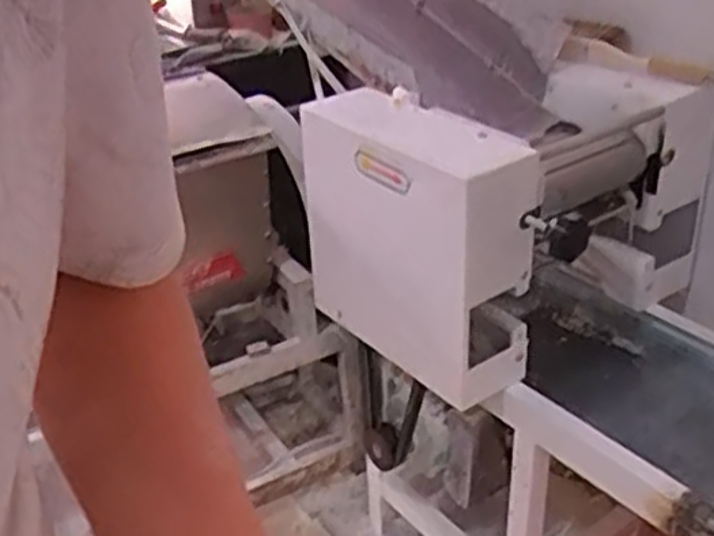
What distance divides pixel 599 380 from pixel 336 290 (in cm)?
44.8

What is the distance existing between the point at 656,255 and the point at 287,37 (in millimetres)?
1003

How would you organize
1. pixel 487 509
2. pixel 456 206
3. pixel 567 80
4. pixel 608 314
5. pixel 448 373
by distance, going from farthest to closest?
pixel 487 509 > pixel 608 314 > pixel 567 80 > pixel 448 373 > pixel 456 206

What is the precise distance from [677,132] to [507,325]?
1.187 ft

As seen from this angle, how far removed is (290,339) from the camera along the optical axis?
1.752m

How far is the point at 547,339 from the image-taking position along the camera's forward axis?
148.9 cm

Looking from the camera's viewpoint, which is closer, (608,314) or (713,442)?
(713,442)

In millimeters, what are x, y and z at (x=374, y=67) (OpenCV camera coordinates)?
(26, -300, 1324)

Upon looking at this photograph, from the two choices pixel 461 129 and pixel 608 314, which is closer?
pixel 461 129

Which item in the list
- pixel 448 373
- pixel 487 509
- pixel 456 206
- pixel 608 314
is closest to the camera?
pixel 456 206

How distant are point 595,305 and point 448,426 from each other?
336 millimetres

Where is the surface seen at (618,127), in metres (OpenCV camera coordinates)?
(0.378, -0.204, 1.289)

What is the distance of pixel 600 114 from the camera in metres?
1.298

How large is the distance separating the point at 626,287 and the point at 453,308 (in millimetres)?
414

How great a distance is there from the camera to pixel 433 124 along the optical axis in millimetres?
1231

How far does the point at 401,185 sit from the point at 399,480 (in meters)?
0.757

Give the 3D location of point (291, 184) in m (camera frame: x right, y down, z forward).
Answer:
(-0.124, -0.159, 1.676)

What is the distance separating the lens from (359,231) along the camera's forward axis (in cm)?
127.7

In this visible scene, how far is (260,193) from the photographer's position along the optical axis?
1.631 metres

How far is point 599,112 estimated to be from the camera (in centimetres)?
129.9

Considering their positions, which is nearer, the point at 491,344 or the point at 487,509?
the point at 491,344

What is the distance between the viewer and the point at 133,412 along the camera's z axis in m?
0.394

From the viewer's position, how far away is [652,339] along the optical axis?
1452 millimetres
